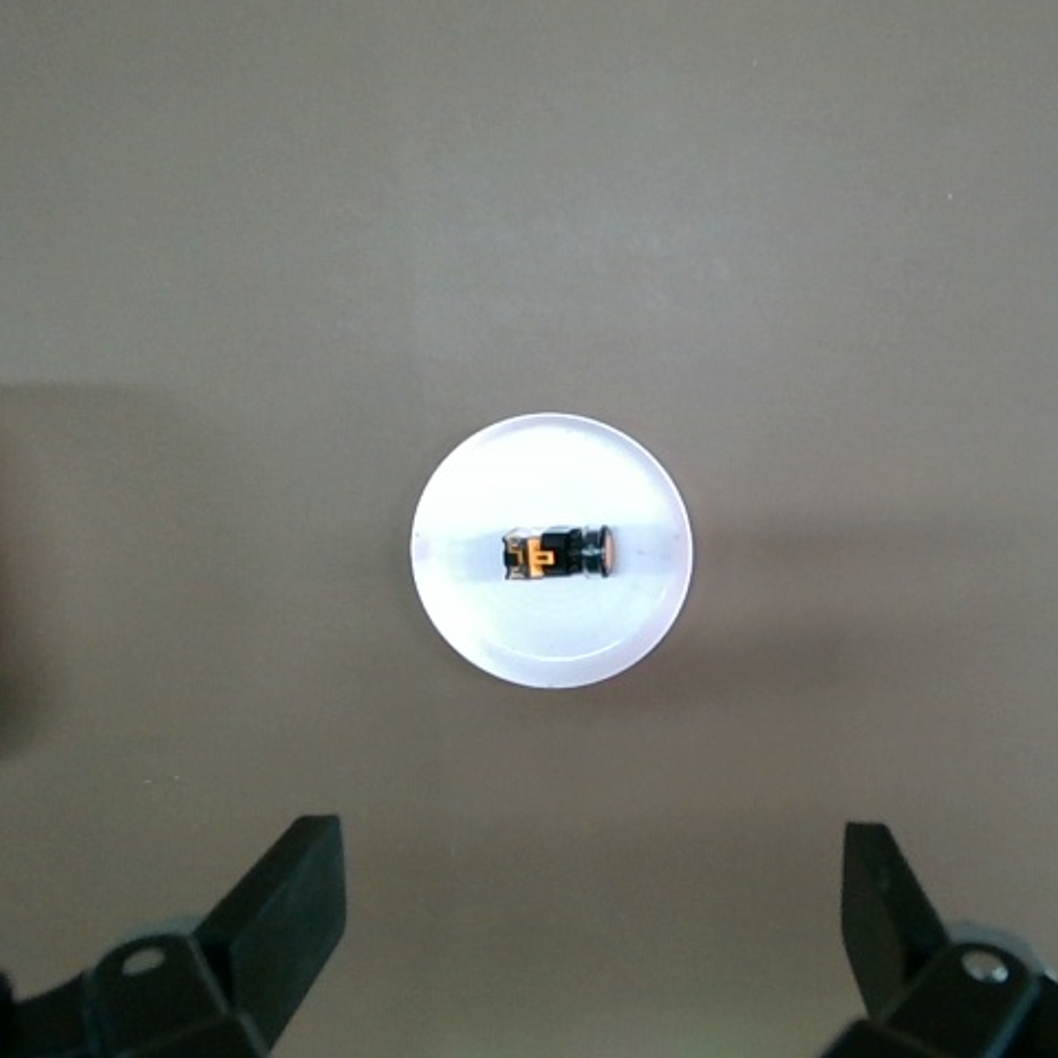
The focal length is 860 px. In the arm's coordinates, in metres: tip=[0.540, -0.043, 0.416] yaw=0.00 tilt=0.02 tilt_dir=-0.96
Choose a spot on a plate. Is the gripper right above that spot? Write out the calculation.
Plate: at (536, 472)
Going straight down, the gripper lands at: (627, 539)
Error right in the picture: about -0.060 m
Error up in the picture: about 0.046 m
Picture right, in the arm's axes = (cos(yaw), sin(yaw)) = (cos(0.00), sin(0.00)) = (1.000, 0.000)
Picture up, in the arm's axes = (-sin(yaw), cos(yaw)) = (0.000, 1.000)
Move = error right * picture right + error up * picture up = -0.060 * (1.000, 0.000) + 0.046 * (0.000, 1.000) = (-0.060, 0.046) m
Target = tip + move = (0.540, -0.043) + (-0.060, 0.046) = (0.480, 0.003) m
Length of the move = sqrt((-0.060)^2 + 0.046^2) = 0.076 m
Lined up (within 0.02 m)? 0.076 >= 0.02, so no
